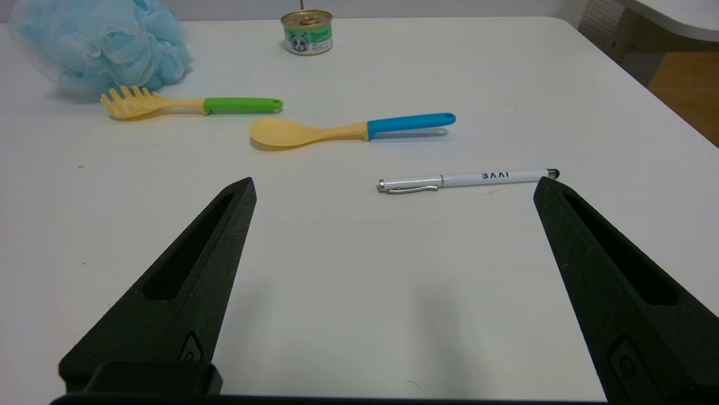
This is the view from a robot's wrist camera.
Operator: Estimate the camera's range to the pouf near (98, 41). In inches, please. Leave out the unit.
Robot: 13.0
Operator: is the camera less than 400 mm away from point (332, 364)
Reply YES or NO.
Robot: YES.
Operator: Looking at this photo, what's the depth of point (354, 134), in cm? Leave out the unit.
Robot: 32.2
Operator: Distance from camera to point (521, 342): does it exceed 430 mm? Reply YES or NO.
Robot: NO.
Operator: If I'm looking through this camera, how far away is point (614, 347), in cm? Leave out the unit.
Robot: 7.7
